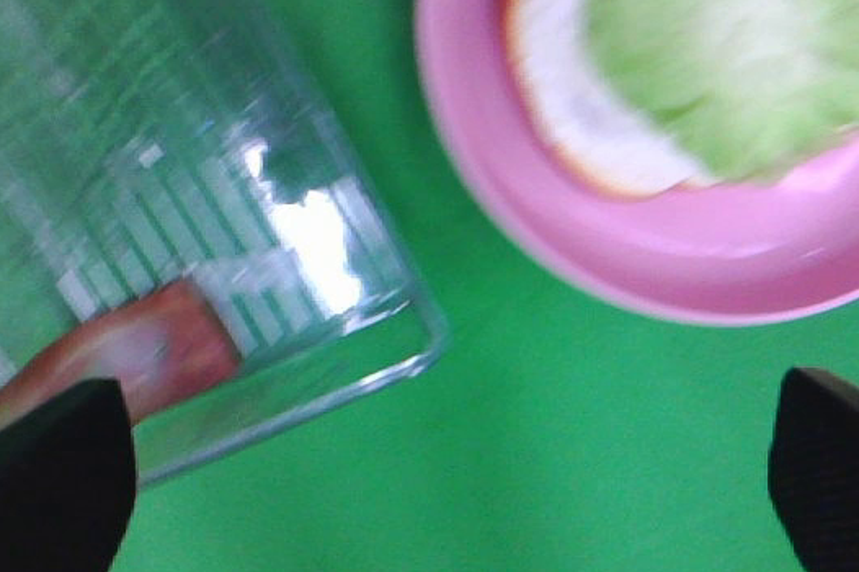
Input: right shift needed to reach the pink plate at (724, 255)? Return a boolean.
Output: true
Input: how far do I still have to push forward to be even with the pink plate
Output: approx. 17.5 centimetres
